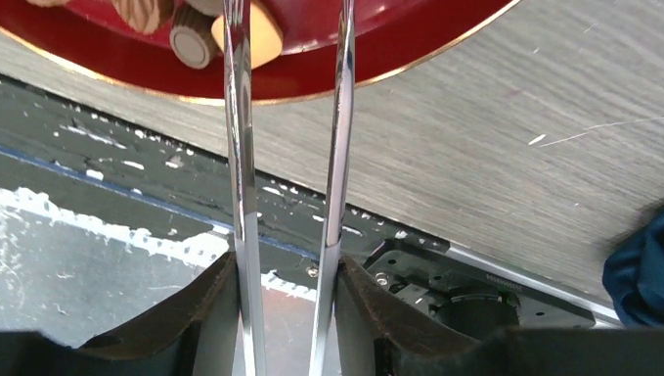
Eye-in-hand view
1. Which of point (124,178) and point (263,345) is the camera farther from?
point (124,178)
2. Camera-to-point (386,268) range? No need to be exact.
32 centimeters
3. How far away from the viewer does point (228,212) sit? No need to be exact.
30 centimeters
